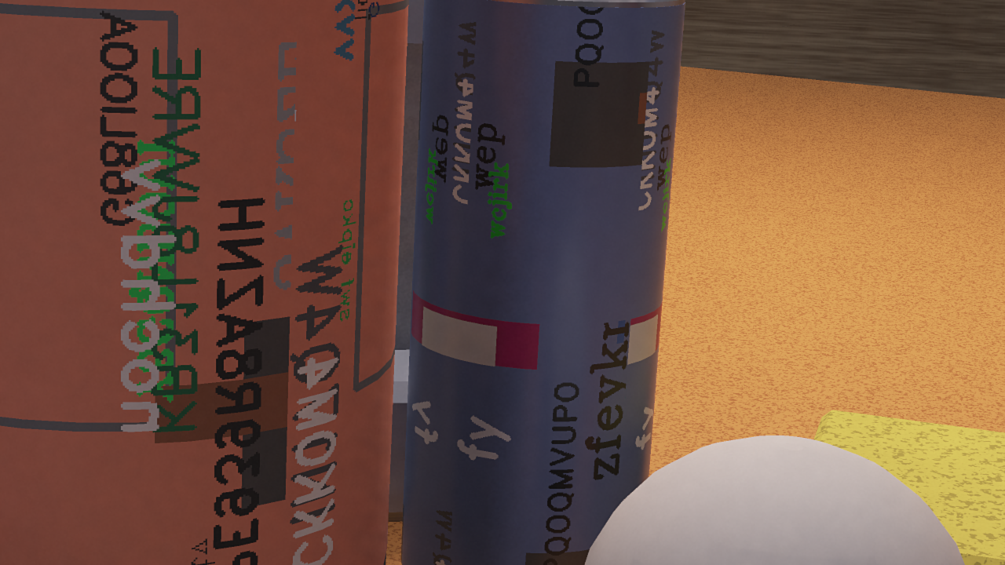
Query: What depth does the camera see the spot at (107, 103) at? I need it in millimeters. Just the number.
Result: 232
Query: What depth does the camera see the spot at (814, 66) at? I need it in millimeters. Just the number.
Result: 2701
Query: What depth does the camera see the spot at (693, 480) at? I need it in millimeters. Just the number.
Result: 274
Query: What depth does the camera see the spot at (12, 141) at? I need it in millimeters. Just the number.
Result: 233
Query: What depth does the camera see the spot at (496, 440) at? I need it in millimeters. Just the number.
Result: 352
